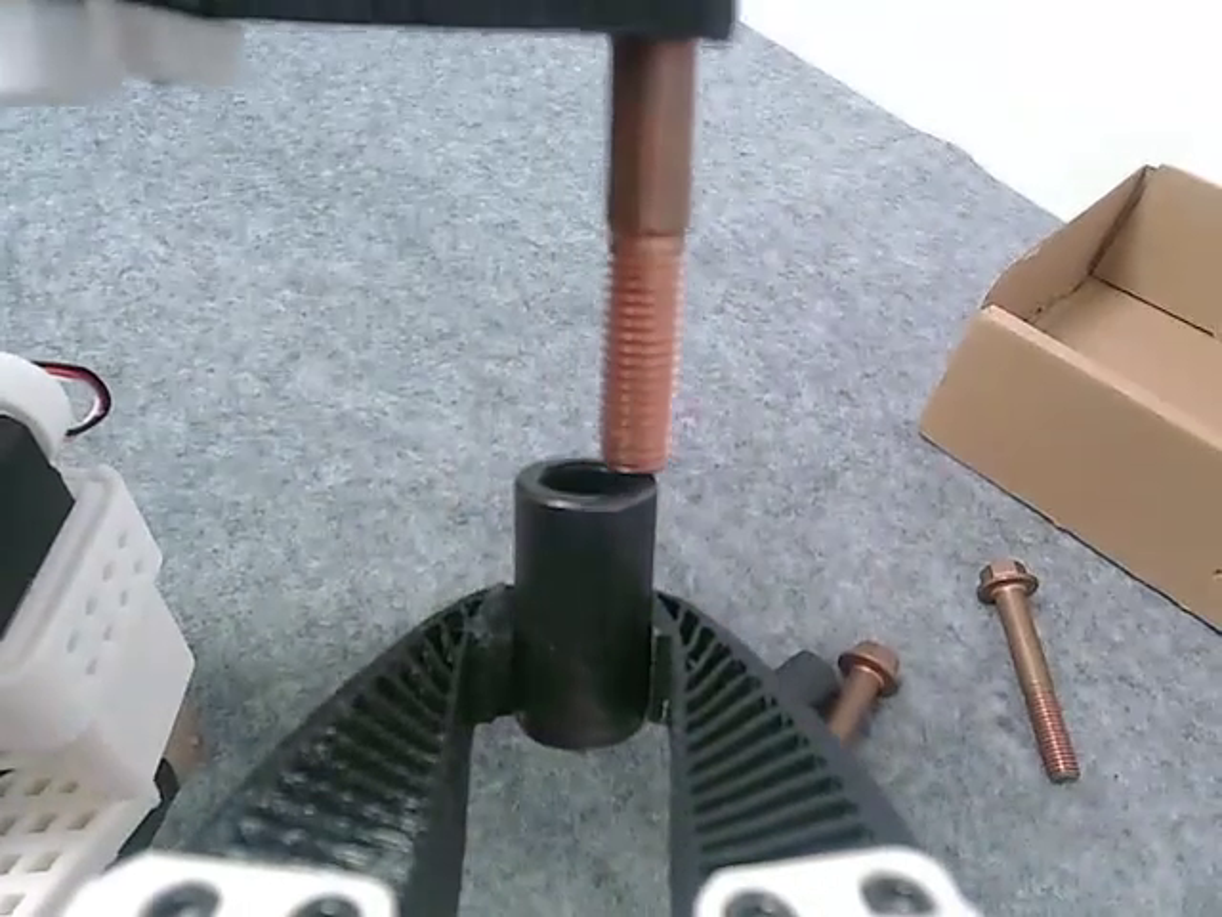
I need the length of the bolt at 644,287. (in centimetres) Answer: 5.6 centimetres or so.
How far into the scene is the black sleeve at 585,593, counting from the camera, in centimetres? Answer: Maybe 11.5 centimetres.
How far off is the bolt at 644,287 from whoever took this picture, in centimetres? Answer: The camera is 11.3 centimetres from the bolt at 644,287.
